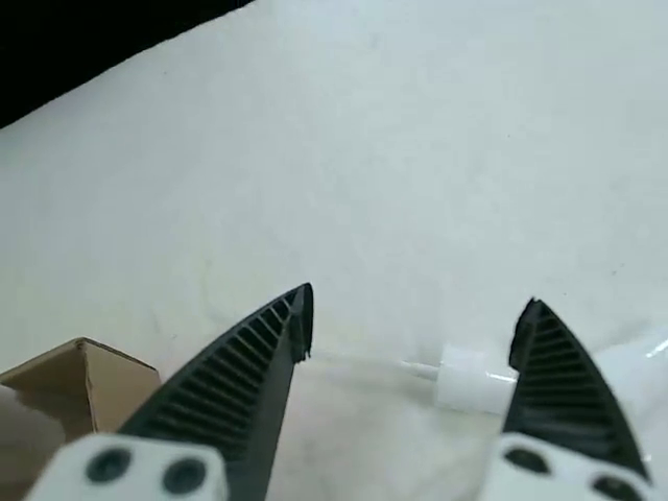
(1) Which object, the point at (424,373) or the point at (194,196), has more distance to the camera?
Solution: the point at (194,196)
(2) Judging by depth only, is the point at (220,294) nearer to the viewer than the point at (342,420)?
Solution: no
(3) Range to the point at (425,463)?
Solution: 18.2cm
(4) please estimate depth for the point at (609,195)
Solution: 20.5cm
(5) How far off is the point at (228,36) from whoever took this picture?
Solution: 33.4cm
